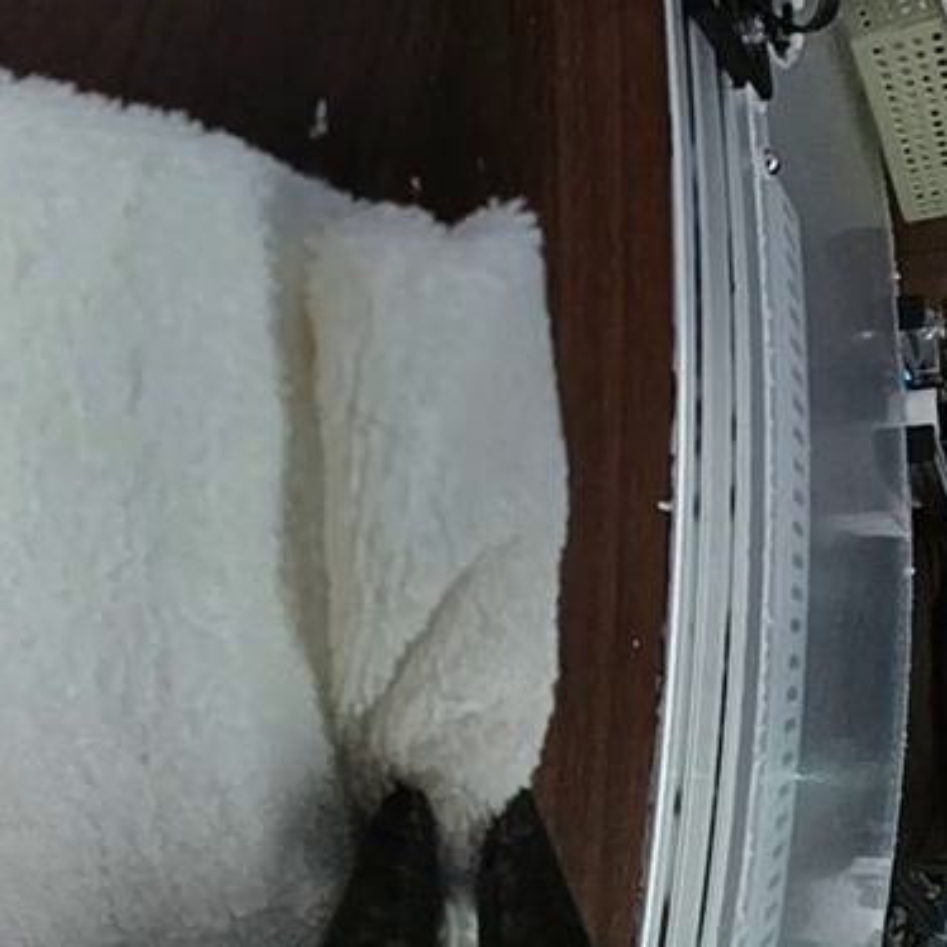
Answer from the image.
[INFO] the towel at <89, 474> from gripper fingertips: 2.5 in
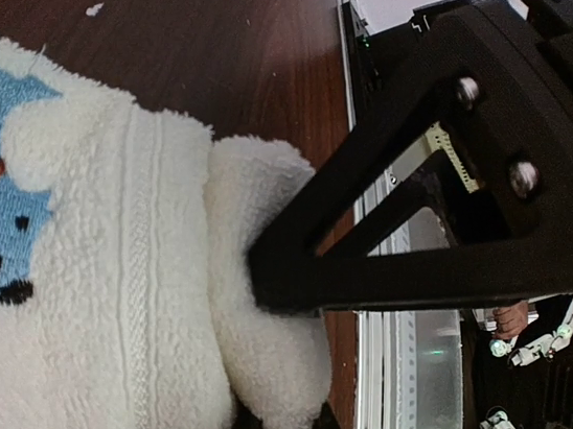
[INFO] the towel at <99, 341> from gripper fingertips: 2.3 in
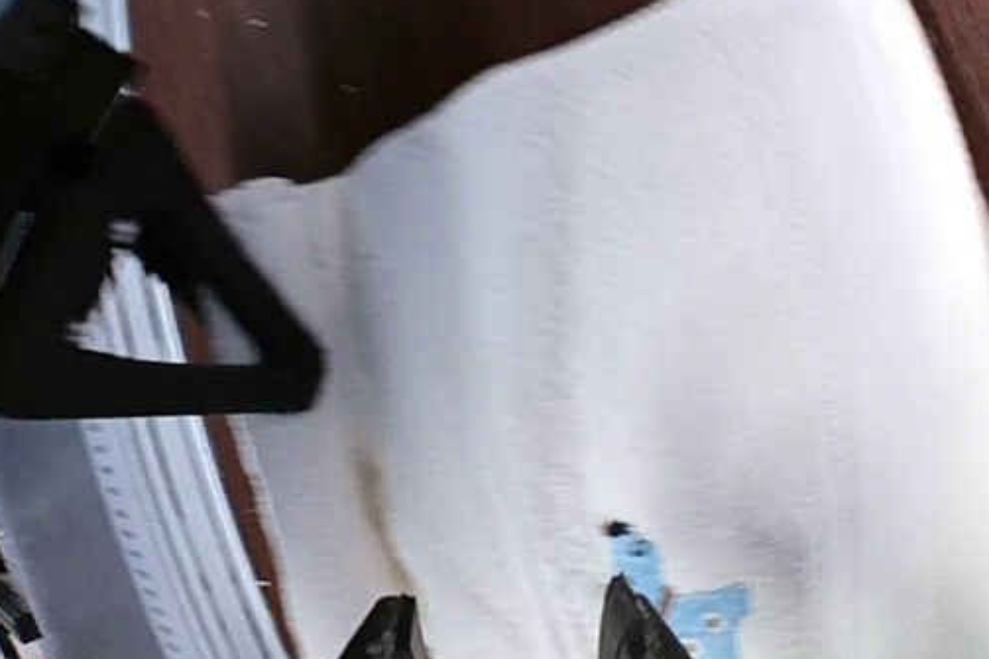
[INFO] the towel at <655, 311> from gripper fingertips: 2.4 in
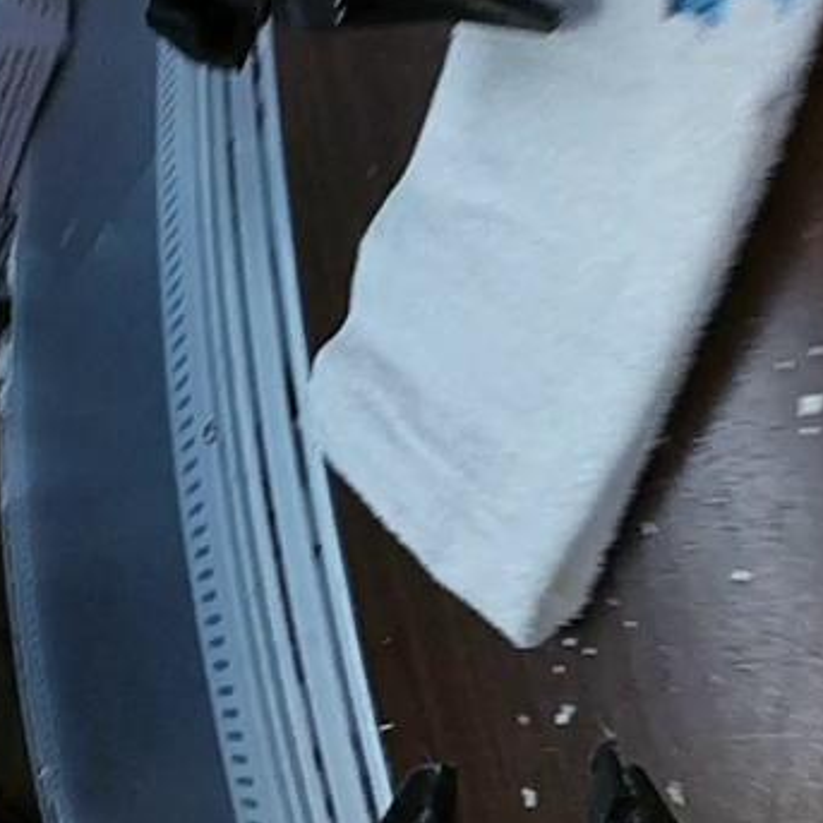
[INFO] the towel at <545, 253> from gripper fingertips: 6.1 in
